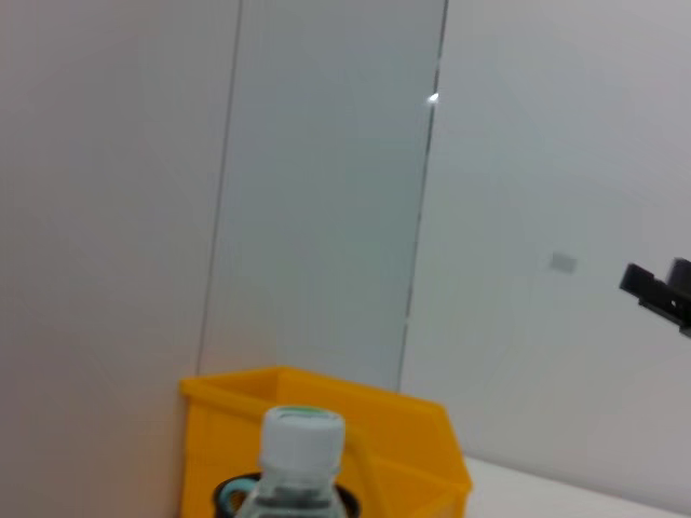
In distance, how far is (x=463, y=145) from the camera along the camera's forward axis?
88.2 centimetres

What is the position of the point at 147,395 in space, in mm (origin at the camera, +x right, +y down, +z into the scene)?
(-151, 106, 524)

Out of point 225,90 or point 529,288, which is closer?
point 225,90

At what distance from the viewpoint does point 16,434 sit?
43.2cm

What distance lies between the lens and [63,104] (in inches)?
17.17

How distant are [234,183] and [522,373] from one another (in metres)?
0.463

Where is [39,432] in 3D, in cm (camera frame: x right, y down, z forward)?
(-20.0, 11.4, 44.6)

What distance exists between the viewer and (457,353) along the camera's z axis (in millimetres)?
881

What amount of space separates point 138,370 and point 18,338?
107 mm

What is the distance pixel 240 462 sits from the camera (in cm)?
52.5

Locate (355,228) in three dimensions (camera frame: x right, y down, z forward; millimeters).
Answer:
(21, -40, 774)

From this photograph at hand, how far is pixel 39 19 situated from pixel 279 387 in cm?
38.8

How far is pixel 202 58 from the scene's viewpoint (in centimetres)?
54.0

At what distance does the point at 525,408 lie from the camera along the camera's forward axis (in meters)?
0.835

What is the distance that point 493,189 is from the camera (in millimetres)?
860

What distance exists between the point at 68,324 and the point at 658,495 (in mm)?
667

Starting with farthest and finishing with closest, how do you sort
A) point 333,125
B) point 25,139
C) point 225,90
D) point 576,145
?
point 576,145 → point 333,125 → point 225,90 → point 25,139

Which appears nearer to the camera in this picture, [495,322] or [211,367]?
[211,367]

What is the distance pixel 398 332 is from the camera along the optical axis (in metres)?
0.901

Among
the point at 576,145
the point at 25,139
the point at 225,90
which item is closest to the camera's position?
the point at 25,139

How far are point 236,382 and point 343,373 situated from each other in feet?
0.695

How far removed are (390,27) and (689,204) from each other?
40.0 cm

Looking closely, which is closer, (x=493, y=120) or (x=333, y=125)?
(x=333, y=125)
